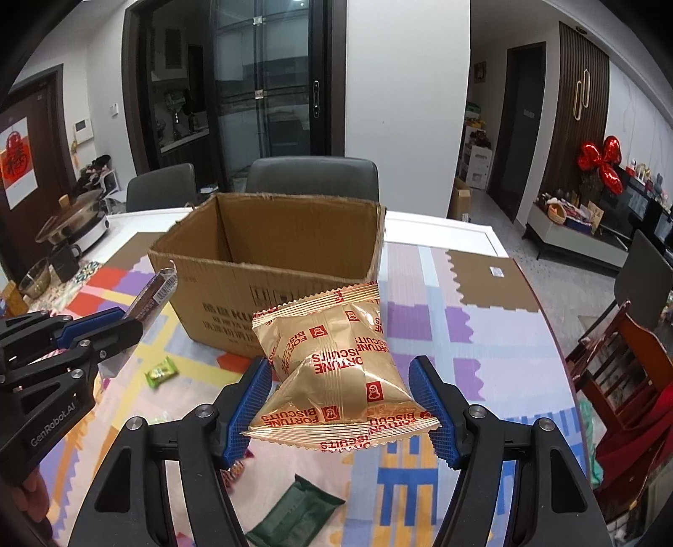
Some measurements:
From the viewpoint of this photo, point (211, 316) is 25 centimetres away.
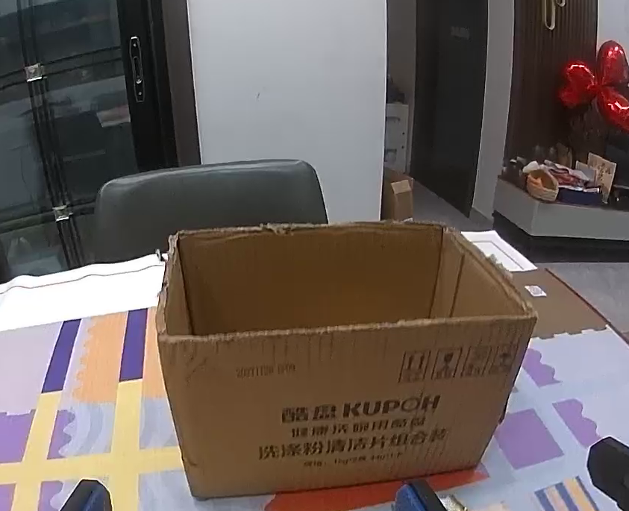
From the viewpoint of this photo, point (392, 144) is 372 centimetres away.
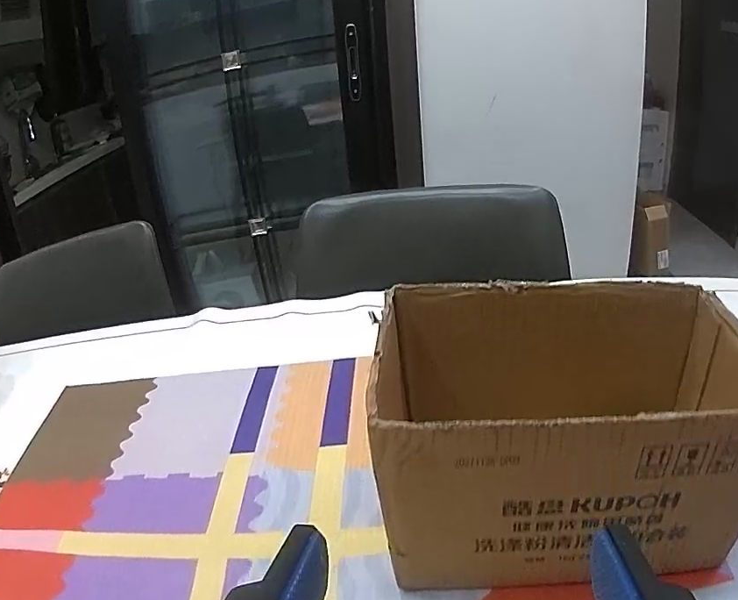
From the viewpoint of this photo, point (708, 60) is 268 centimetres away.
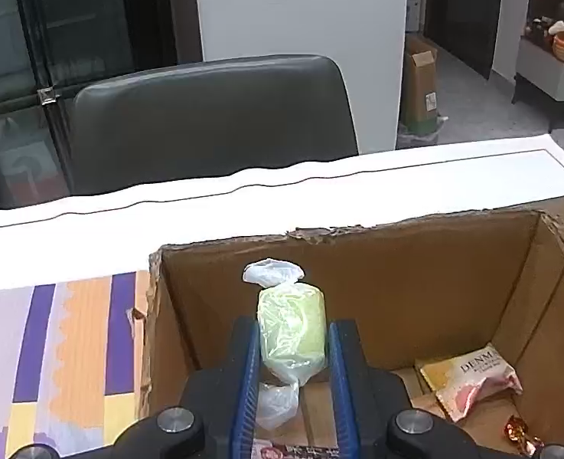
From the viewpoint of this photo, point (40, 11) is 114 centimetres away.
